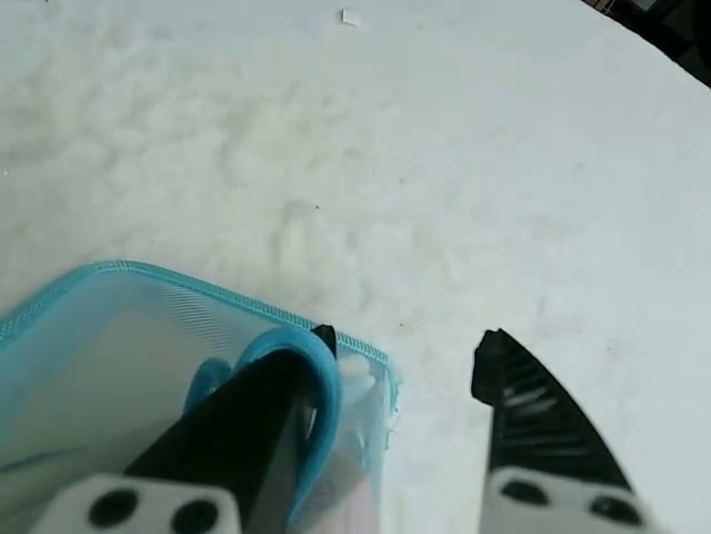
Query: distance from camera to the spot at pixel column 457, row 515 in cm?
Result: 20
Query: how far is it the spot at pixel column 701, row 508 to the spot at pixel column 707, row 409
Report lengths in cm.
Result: 5
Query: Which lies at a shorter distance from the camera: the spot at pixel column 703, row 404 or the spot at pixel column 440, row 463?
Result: spot at pixel column 440, row 463
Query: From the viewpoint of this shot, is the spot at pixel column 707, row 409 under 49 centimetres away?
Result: Yep.
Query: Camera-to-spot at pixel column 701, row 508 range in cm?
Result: 23
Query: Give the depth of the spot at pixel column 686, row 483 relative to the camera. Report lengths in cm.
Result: 23
